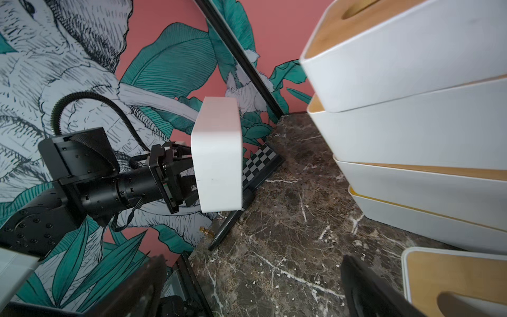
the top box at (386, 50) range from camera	0.122 m.
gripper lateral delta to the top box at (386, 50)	0.092 m right.
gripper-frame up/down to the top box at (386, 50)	0.098 m up.
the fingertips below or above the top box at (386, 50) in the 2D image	Below.
